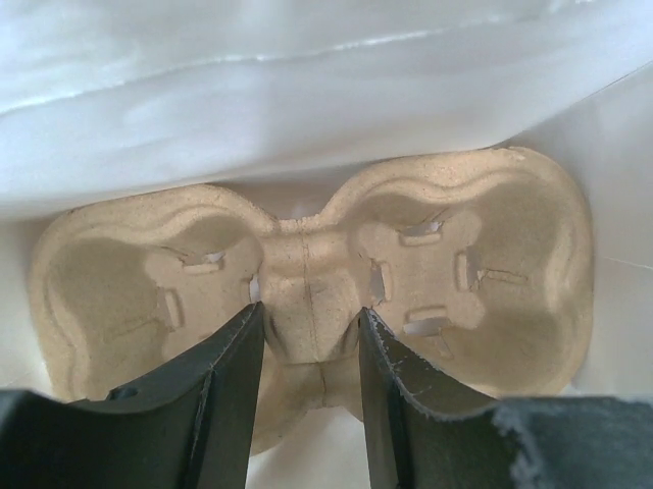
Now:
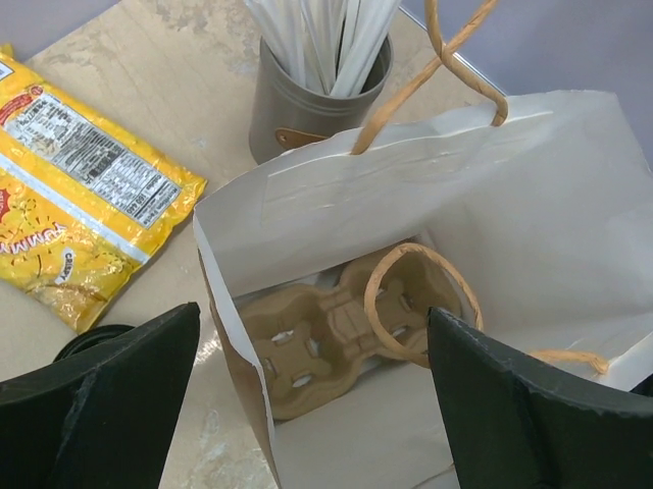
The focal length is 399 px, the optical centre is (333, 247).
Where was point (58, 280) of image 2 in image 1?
out of view
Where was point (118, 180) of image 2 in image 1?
out of view
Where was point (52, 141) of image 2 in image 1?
out of view
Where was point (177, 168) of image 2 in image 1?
out of view
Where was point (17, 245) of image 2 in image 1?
out of view
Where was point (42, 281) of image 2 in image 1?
out of view
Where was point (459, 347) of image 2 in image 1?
on the gripper
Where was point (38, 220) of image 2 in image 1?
out of view
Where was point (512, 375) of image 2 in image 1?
on the gripper
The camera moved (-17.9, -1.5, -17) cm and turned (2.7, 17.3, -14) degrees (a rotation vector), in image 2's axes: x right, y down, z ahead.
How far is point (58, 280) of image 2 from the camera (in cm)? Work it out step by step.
Match in image 1: out of view, so can't triangulate
Depth: about 32.7 cm
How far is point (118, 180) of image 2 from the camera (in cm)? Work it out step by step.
Match in image 1: out of view, so can't triangulate
Depth: about 35.8 cm
